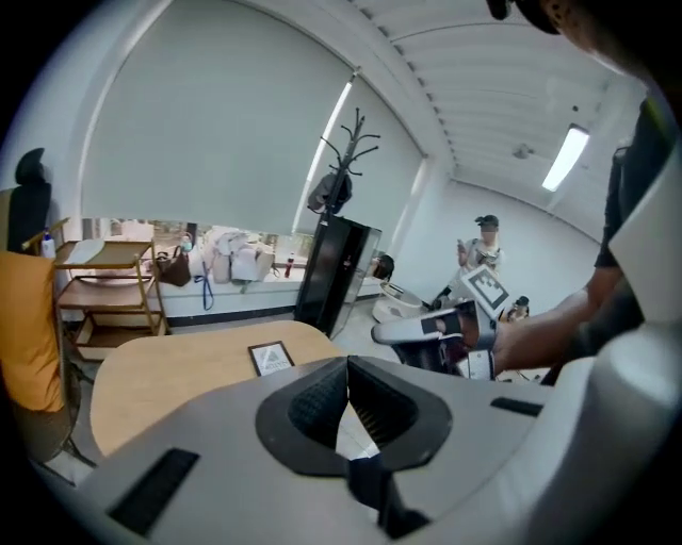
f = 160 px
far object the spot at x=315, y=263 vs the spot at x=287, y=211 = spot at x=287, y=211
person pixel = x=486, y=240
